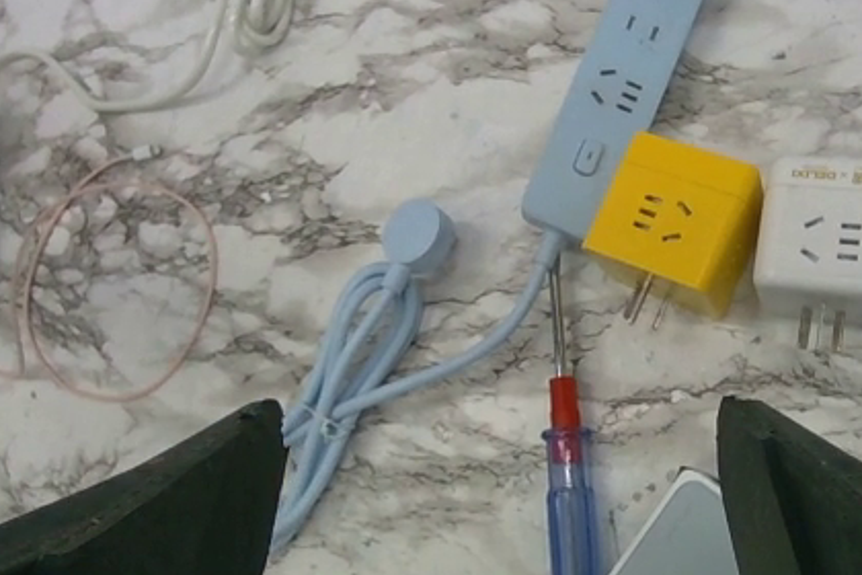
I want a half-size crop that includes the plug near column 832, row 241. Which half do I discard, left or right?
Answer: left
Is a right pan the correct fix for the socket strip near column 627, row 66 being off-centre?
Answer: yes
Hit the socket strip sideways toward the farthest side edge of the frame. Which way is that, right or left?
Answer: left
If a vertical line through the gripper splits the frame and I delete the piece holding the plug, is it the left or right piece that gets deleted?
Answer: right
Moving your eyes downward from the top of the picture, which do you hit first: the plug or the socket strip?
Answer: the socket strip
